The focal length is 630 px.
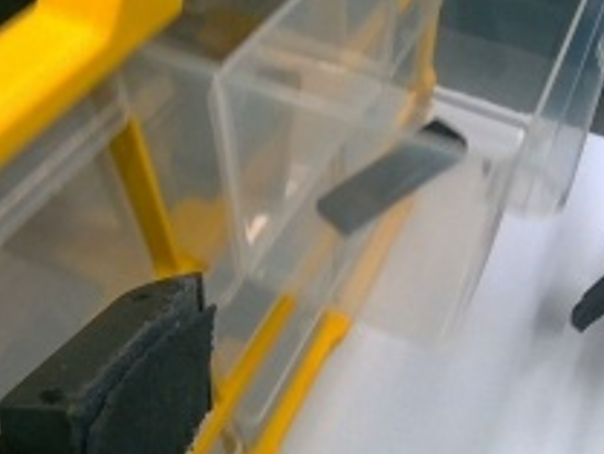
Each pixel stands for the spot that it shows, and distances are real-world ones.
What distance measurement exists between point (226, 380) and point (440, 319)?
0.135m

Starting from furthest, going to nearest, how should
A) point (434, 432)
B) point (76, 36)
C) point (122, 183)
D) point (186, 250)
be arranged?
point (434, 432), point (186, 250), point (122, 183), point (76, 36)

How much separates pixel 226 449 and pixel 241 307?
0.228 feet

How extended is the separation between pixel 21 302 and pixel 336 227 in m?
0.076

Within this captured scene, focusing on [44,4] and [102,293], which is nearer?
[44,4]

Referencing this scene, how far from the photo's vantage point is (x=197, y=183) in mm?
176

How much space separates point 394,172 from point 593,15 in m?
0.086

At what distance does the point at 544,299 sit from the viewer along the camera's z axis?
44.6cm

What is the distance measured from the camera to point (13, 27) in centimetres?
13.0

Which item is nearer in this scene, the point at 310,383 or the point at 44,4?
the point at 44,4

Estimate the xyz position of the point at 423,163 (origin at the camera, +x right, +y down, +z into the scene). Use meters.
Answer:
(0.027, -0.014, 0.138)

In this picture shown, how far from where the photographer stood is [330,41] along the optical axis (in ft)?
0.625

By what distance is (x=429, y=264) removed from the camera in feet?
0.526

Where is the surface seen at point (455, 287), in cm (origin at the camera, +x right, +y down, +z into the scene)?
(4.1, 1.6, 16.2)

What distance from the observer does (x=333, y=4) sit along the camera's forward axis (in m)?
0.184

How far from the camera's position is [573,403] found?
0.392 meters

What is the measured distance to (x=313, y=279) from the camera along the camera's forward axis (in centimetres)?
18.5

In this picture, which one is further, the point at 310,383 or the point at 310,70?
the point at 310,383

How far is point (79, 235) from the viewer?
6.57 inches

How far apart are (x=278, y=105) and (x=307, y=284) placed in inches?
2.42

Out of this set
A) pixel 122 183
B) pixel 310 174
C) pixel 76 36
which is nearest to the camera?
pixel 76 36

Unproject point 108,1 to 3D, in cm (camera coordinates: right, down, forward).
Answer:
(-3.7, -4.3, 13.1)

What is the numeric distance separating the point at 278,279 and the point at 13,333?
0.232 feet
